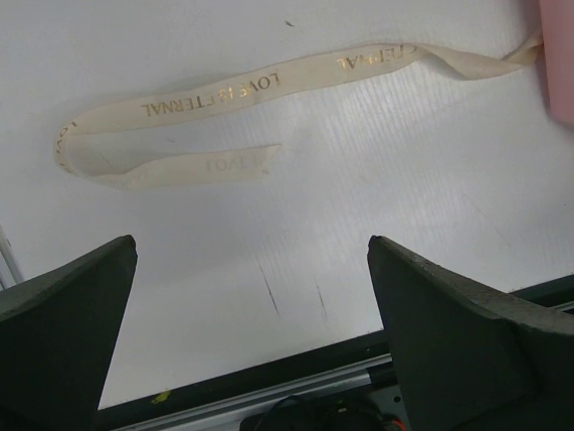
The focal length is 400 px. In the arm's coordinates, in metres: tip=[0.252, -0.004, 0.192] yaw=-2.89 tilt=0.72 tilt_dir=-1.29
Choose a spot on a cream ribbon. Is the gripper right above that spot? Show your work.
Cream ribbon: at (235, 93)
Where the gripper would land: (260, 184)
Offset right in the image ≈ -0.019 m
Offset up in the image ≈ 0.072 m
Image right, in the arm's axes = (cos(yaw), sin(yaw)) = (cos(-2.89), sin(-2.89)) = (-0.969, -0.249)
Image up, in the arm's axes = (-sin(yaw), cos(yaw)) = (0.249, -0.969)
Move = offset right × image right + offset up × image up = -0.019 × (-0.969, -0.249) + 0.072 × (0.249, -0.969) = (0.036, -0.065) m
Goal = tip + move = (0.252, -0.004) + (0.036, -0.065) = (0.288, -0.069) m
Length of the move = √(0.036² + (-0.065)²) = 0.074 m
Lined up (within 0.02 m)? 0.074 ≥ 0.02, so no
